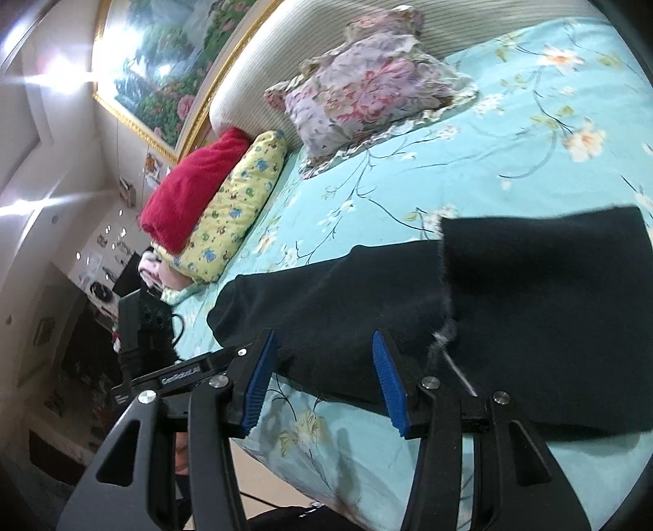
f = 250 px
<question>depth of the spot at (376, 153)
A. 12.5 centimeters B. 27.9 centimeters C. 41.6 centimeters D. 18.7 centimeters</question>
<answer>C</answer>
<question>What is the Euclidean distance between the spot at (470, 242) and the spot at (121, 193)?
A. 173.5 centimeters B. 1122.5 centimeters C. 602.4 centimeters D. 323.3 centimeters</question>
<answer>D</answer>
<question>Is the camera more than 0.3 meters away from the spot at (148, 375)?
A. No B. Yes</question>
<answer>A</answer>
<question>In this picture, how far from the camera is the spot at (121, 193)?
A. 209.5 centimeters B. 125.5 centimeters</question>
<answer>A</answer>
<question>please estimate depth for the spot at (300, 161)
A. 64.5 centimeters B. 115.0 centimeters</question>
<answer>A</answer>
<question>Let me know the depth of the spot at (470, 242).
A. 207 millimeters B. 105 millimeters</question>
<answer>B</answer>
